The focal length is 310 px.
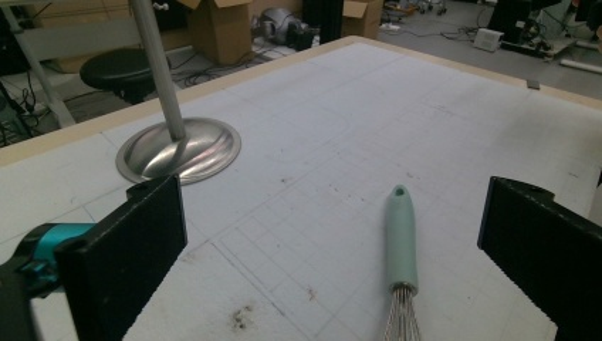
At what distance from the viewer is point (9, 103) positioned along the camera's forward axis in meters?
1.287

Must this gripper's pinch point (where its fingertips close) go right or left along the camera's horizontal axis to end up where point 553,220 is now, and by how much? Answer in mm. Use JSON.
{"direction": "right", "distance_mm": 41}

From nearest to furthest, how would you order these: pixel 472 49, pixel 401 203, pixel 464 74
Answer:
pixel 401 203, pixel 464 74, pixel 472 49

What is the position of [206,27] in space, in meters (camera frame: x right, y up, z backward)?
(-0.689, 1.039, -2.232)

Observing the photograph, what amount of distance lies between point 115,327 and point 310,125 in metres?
0.392

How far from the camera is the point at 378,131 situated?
0.433 meters

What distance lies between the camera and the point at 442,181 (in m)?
0.353

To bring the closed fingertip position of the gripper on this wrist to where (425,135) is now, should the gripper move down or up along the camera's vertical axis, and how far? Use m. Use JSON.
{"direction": "up", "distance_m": 0.056}

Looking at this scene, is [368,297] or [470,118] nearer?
[368,297]

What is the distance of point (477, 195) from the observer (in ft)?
1.097

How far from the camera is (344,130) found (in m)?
0.433

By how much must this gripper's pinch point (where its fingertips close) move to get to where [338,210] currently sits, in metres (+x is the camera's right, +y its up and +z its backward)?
(0.028, -0.033, -0.198)

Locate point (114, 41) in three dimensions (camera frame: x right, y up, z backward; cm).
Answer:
(-104.1, 71.6, -170.2)

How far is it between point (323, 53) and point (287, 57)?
0.083 m

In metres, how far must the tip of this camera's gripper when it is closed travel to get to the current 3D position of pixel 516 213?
0.058

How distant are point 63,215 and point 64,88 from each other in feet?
7.111

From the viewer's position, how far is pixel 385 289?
24.6cm

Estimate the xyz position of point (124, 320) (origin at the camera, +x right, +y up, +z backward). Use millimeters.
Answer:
(-38, -32, -66)

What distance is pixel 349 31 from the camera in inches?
105.40

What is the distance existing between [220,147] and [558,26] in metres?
3.651

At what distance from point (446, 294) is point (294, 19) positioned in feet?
8.870

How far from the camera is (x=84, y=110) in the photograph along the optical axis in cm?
174.9

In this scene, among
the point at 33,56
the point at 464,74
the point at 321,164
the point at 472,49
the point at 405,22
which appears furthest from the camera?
the point at 405,22

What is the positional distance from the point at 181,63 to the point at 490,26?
2762mm

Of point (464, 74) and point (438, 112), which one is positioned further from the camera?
point (464, 74)

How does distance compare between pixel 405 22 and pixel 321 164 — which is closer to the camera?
pixel 321 164

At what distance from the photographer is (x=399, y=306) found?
22.0 cm
